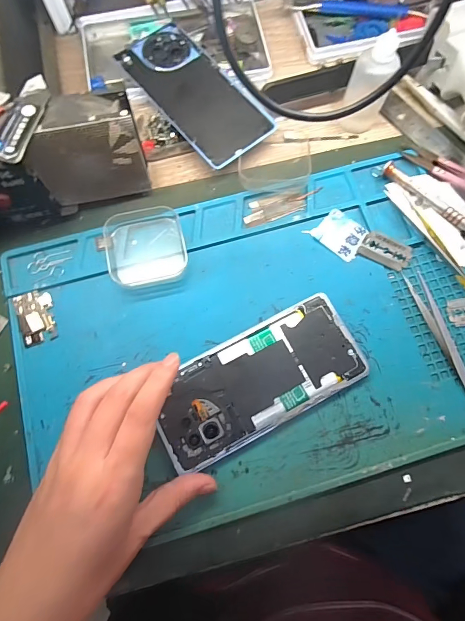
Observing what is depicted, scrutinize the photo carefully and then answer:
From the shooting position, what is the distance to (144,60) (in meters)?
0.339

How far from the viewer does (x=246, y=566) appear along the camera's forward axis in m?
0.405

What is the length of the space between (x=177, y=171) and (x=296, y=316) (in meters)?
0.175

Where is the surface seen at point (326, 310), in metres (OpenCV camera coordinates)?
(0.075, 0.000, 0.286)

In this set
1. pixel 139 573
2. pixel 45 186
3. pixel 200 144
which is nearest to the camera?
pixel 139 573

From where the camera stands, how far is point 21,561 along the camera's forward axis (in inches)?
7.72

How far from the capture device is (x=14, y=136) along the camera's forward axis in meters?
0.225

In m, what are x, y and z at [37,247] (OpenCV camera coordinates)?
(-0.168, -0.054, 0.308)

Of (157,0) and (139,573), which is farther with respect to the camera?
(157,0)

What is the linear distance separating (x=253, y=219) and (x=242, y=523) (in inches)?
9.42

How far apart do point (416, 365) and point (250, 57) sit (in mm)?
335

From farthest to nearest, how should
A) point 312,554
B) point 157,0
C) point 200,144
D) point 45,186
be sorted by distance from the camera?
point 312,554
point 157,0
point 200,144
point 45,186

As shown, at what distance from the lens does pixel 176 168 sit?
33.4 centimetres

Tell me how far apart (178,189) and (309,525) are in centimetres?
29.6

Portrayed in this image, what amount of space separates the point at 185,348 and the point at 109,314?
69 millimetres

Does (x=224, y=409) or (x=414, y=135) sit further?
(x=414, y=135)

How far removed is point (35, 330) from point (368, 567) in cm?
42.0

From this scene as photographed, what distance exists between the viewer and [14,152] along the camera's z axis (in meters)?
0.225

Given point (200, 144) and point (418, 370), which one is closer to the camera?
point (418, 370)

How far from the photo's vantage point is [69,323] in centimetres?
28.9

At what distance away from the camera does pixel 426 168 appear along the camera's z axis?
0.322 meters

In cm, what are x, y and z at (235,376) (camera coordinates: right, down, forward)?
(0.2, 5.0, 27.2)

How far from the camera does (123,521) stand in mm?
202
